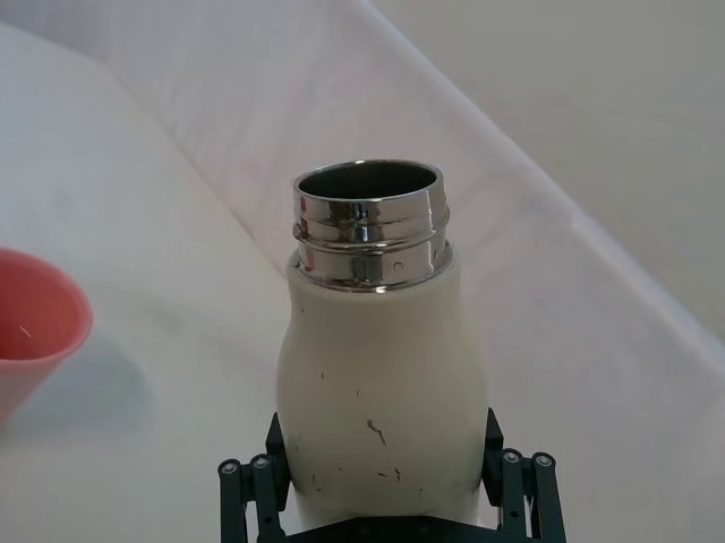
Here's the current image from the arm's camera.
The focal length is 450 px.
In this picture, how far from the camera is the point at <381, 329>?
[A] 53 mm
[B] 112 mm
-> B
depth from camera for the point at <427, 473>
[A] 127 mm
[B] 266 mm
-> A
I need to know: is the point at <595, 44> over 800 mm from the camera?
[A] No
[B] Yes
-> A
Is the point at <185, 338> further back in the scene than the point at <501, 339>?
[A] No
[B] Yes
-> A
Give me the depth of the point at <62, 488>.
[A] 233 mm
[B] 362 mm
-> A
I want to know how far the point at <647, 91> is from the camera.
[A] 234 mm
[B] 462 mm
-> B
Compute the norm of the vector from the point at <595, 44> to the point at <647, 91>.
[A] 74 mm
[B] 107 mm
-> A
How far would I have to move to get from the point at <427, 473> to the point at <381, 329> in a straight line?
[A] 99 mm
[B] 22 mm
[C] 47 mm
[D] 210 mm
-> C
